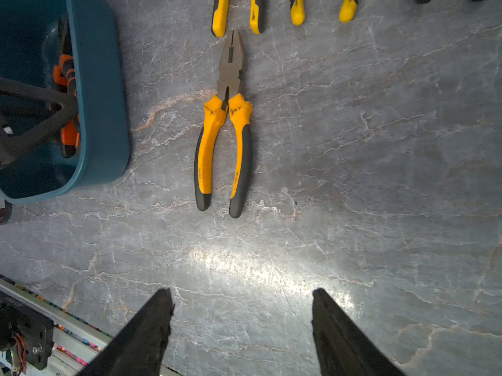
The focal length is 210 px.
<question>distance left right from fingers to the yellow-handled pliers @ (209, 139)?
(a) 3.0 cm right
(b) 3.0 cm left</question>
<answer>b</answer>
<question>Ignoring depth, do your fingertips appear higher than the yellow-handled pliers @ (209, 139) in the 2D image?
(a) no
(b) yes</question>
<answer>a</answer>
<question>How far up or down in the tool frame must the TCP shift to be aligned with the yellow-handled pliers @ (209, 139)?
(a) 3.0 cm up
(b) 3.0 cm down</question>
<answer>a</answer>
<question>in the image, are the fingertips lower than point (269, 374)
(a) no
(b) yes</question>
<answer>a</answer>
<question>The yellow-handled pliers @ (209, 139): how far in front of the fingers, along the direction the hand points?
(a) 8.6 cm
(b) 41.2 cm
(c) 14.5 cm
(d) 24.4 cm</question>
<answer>c</answer>
